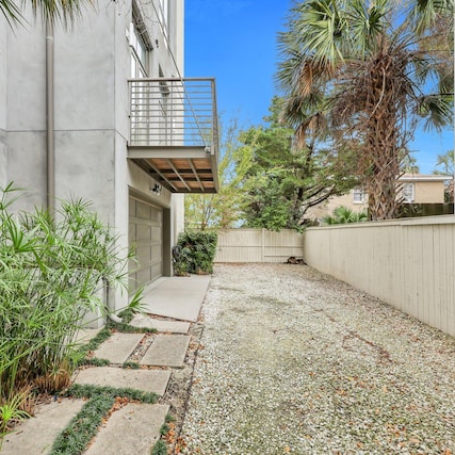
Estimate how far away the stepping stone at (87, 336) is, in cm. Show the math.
Endpoints: (75, 340), (102, 327)
Real span ≈ 40.2 cm
Span in the image = sqrt((102 - 75)^2 + (340 - 327)^2) = 30 px
Focal length ≈ 320 px
Distance = focal length * real span / span in the image = 320 * 40.2 / 30 = 428.8 cm
